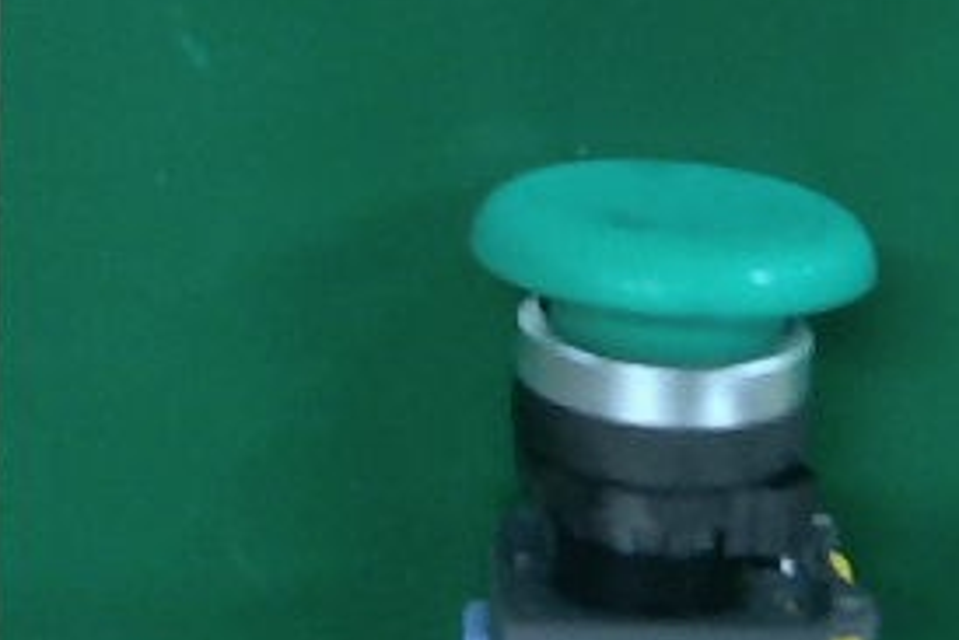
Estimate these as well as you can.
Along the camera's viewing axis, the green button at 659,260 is 14.5 cm out.
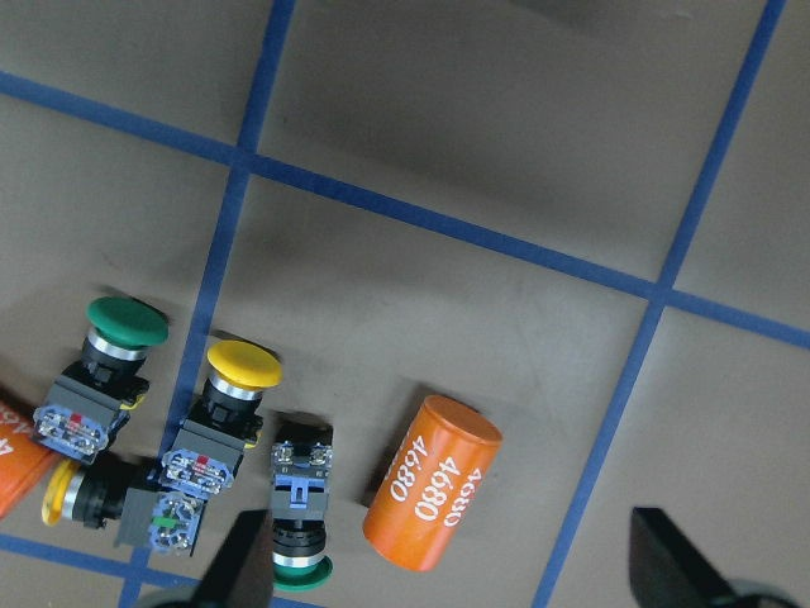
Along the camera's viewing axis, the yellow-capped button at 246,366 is 28.6 cm out.
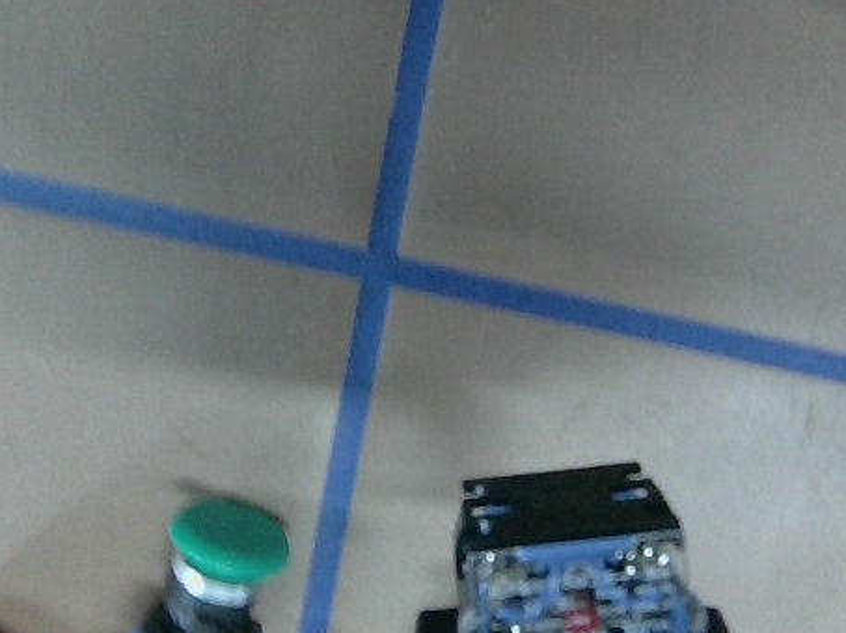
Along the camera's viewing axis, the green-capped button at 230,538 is 30.2 cm out.
